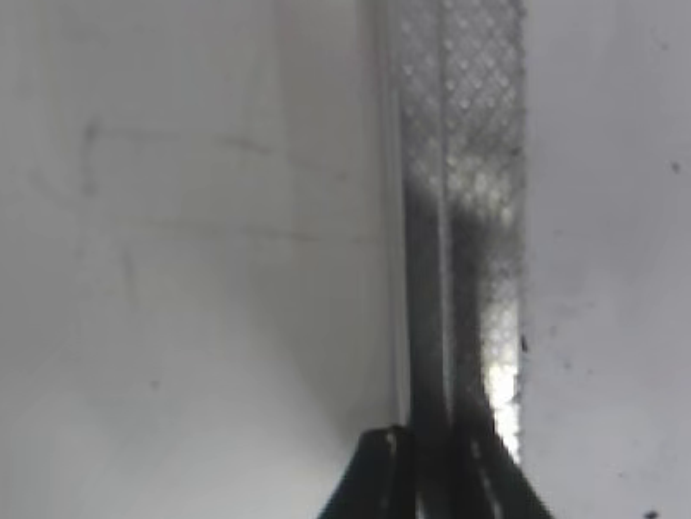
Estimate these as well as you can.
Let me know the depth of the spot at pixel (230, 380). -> 120 millimetres.
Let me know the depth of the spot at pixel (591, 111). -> 113 millimetres.
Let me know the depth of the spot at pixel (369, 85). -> 110 millimetres.
